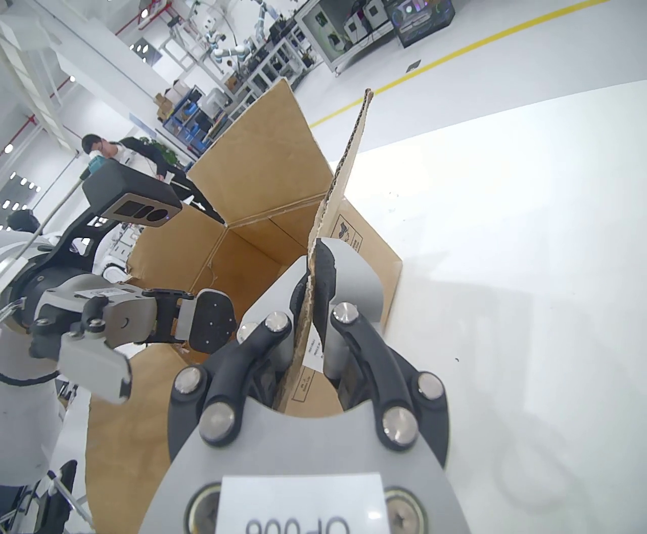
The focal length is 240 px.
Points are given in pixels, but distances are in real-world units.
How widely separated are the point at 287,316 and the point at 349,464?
0.151 ft

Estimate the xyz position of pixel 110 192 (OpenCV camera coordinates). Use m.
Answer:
(-0.144, -0.047, 0.167)

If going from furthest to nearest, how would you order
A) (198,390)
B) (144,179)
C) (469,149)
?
(469,149) → (144,179) → (198,390)

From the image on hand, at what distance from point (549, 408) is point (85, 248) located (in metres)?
0.44

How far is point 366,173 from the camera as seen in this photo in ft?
1.78

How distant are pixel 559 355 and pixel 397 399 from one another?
9.65 inches

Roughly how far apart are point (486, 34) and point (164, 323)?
2517 millimetres

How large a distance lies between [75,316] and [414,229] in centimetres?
39.6

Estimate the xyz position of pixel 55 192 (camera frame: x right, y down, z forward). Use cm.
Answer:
(-578.6, -149.8, 513.8)

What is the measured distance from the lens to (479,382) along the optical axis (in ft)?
0.75

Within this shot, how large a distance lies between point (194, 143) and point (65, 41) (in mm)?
2628

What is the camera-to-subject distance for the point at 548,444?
0.570ft

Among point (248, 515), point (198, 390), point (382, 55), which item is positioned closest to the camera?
point (248, 515)

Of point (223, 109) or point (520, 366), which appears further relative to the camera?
point (223, 109)

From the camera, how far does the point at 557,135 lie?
11.31 inches

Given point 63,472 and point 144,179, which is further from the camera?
point 63,472

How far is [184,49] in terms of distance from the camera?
4.59m

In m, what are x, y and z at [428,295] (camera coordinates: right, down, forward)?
(0.148, 0.048, 0.309)

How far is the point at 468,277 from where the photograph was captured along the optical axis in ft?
0.94

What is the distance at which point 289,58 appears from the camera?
15.134ft

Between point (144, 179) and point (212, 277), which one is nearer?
point (144, 179)

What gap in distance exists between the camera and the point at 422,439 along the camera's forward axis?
5.4 centimetres

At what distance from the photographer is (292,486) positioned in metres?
0.05
